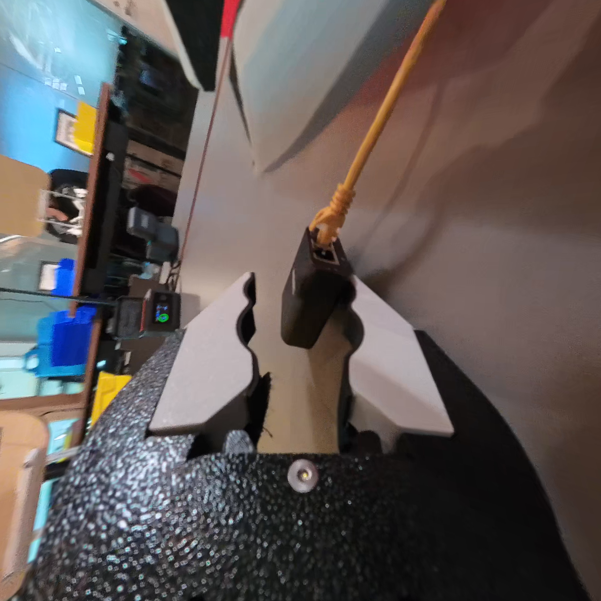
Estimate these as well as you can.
Of the two, the spot at pixel (x=102, y=193) and the spot at pixel (x=263, y=377), the one nearest the camera is the spot at pixel (x=263, y=377).
From the spot at pixel (x=392, y=322) to the spot at pixel (x=282, y=219) it is 158 mm.
The camera sees the spot at pixel (x=503, y=410) at a depth of 91 mm.
From the lens, the spot at pixel (x=222, y=351) is about 83 mm away.
In this photo, of the spot at pixel (x=420, y=255) and the spot at pixel (x=282, y=219), the one closer to the camera is the spot at pixel (x=420, y=255).
The vector from the spot at pixel (x=102, y=193) to the spot at pixel (x=222, y=351) has a length of 1770 mm.
The distance between the lens and the spot at pixel (x=392, y=322) is 97 mm.
